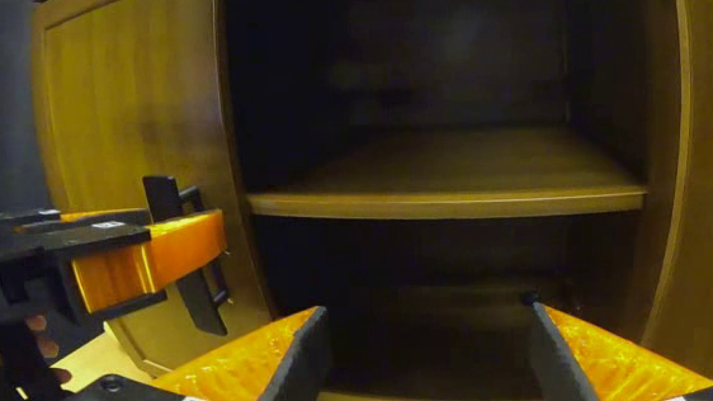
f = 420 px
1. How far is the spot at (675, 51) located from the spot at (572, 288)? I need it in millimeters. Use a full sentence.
The vector from the spot at (675, 51) to the spot at (572, 288) has a length of 442 millimeters.
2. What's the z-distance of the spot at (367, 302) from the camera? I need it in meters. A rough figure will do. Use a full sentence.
Looking through the camera, the spot at (367, 302) is about 0.60 meters away.
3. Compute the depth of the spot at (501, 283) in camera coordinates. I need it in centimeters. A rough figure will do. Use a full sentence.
Along the camera's viewing axis, the spot at (501, 283) is 58 centimeters out.
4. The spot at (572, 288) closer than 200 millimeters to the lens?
no
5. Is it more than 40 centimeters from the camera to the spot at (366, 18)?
yes
